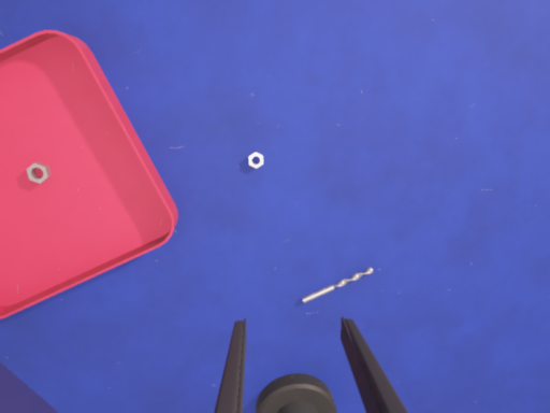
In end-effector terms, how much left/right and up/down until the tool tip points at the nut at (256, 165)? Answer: Left 13 mm, then up 11 mm
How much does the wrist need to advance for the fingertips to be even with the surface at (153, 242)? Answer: Approximately 270 mm
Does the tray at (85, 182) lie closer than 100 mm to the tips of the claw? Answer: No
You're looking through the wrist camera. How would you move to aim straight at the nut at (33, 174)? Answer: Left 211 mm, then up 5 mm
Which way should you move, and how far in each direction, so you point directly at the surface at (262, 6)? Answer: Left 6 mm, then up 148 mm
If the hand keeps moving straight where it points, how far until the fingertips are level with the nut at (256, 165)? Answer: Approximately 275 mm
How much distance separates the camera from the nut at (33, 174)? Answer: Approximately 373 mm
